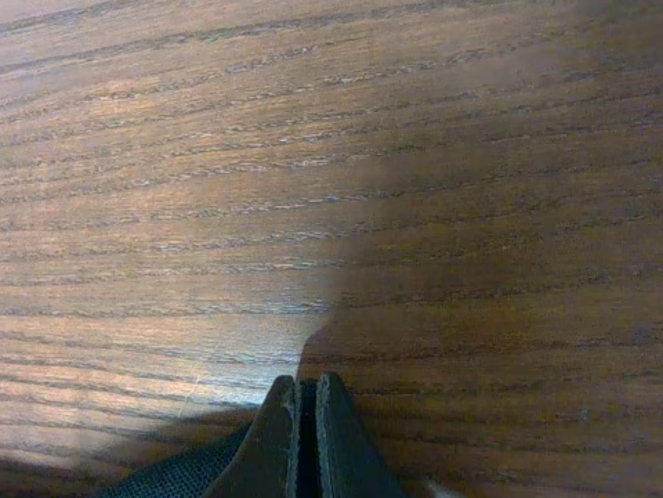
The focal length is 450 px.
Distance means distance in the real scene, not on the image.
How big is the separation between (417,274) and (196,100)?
0.067 metres

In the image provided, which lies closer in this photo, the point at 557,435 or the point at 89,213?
the point at 557,435

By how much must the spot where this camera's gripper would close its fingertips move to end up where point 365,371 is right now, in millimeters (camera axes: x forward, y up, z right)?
(3, 8, 12)

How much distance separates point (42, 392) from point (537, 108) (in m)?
0.142

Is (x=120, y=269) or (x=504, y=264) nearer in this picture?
(x=504, y=264)

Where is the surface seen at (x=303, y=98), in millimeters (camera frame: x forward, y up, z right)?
(101, 34, -6)

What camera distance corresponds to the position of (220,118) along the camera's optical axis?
10.6 cm

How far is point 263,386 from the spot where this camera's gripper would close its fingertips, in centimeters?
1.4

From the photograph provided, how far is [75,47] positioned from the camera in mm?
116

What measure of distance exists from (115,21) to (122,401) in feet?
0.326

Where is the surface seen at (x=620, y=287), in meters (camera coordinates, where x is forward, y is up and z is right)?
(0.086, -0.007, 0.054)

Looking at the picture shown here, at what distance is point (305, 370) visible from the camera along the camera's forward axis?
3.99 inches

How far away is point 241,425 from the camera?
0.106 meters

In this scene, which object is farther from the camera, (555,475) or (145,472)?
(145,472)

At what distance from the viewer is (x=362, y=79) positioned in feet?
0.319

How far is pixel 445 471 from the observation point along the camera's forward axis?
9.4 cm

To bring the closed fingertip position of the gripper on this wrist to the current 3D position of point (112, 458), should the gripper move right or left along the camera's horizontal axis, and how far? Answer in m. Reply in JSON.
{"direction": "left", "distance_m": 0.053}

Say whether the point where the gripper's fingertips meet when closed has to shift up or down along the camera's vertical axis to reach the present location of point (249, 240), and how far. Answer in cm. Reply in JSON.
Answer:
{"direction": "up", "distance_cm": 3.6}

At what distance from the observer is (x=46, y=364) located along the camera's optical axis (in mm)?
120

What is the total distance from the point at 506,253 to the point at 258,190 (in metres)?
0.055

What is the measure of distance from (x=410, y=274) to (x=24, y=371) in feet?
0.365

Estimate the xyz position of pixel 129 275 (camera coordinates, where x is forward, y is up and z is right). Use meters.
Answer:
(0.113, -0.007, -0.052)

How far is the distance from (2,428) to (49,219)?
0.063 metres

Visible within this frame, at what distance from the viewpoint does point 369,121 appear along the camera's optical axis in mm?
97

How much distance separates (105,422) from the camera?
11.5cm
